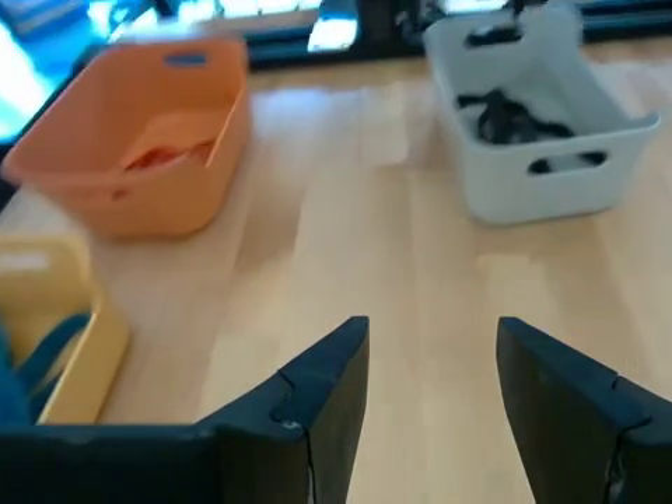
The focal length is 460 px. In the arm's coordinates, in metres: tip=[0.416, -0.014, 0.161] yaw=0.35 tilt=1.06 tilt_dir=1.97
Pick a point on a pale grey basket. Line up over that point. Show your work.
Pale grey basket: pixel (536, 67)
Where the gripper would land: (446, 503)
Gap right in the picture ≈ 0.116 m
Gap up in the picture ≈ 0.377 m
Picture right, in the arm's axes = (cos(yaw), sin(yaw)) = (cos(0.35), sin(0.35)) = (0.939, 0.343)
Picture up, in the arm's axes = (-sin(yaw), cos(yaw)) = (-0.343, 0.939)
Move = gap right × picture right + gap up × picture up = 0.116 × (0.939, 0.343) + 0.377 × (-0.343, 0.939) = (-0.020, 0.394) m
New position = tip + move = (0.416, -0.014) + (-0.020, 0.394) = (0.396, 0.380) m
Length of the move = √((-0.020)² + 0.394²) = 0.395 m
Lined up before moving (within 0.02 m)? 0.395 ≥ 0.02, so no
